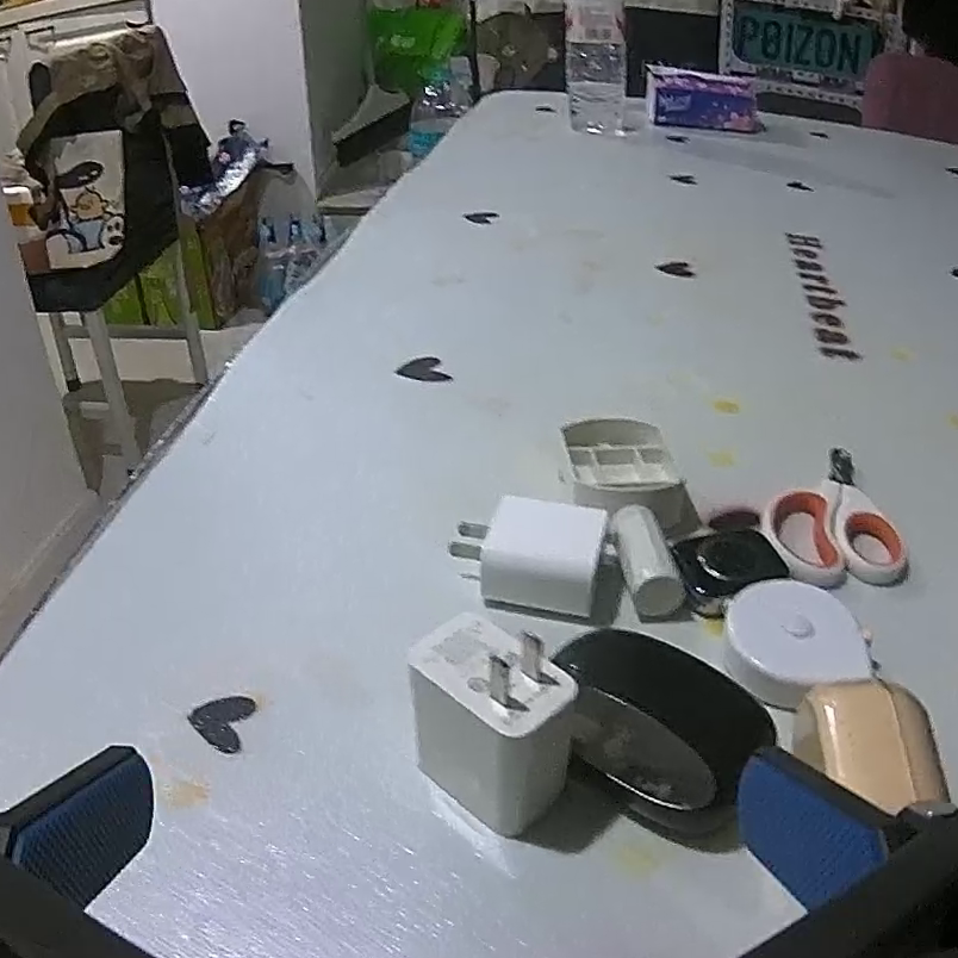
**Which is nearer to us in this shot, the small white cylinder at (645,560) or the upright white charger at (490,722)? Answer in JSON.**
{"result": "upright white charger"}

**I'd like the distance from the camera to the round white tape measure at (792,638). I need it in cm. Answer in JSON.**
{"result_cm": 29.1}

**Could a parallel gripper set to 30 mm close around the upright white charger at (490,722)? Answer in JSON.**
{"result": false}

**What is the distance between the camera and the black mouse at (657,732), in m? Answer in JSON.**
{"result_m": 0.248}

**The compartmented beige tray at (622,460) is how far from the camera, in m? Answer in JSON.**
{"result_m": 0.379}

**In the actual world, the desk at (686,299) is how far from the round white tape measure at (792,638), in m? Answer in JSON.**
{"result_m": 0.313}

